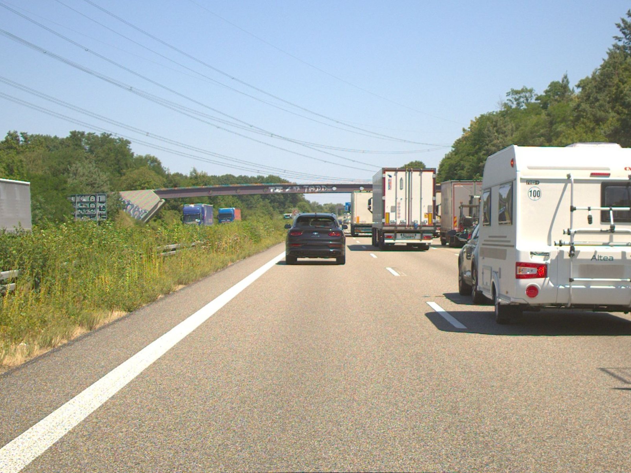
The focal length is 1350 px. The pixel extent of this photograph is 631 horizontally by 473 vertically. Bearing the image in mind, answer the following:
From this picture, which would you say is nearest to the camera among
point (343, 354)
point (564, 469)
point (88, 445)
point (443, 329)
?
point (564, 469)

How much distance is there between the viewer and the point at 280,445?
29.6 ft

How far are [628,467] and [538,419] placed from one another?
2075mm

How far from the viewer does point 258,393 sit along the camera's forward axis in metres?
11.8

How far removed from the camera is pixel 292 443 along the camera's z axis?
9.26m

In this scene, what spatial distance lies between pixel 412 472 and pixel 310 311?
13868 millimetres

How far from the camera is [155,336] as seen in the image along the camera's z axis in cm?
1729

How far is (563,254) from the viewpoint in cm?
1622

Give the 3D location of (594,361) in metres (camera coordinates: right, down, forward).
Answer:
(3.02, 1.34, 14.56)

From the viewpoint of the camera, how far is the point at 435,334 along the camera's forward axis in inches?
698

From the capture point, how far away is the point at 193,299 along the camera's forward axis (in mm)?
25168

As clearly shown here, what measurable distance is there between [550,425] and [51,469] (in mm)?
3808

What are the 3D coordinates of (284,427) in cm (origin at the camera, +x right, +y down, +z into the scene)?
(-22, 138, 984)

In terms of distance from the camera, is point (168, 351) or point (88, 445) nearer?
point (88, 445)

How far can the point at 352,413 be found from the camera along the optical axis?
34.7 ft

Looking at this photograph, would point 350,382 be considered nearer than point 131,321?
Yes

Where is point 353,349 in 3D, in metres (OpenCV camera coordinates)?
(0.44, 1.31, 15.67)

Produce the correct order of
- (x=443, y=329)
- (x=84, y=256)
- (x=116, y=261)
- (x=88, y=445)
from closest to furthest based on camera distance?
(x=88, y=445), (x=443, y=329), (x=84, y=256), (x=116, y=261)

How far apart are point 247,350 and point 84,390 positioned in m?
3.96

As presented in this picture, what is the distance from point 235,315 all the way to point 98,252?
460 centimetres

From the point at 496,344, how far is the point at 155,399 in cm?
619

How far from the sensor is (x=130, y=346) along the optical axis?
52.6ft

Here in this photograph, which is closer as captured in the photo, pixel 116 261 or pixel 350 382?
pixel 350 382
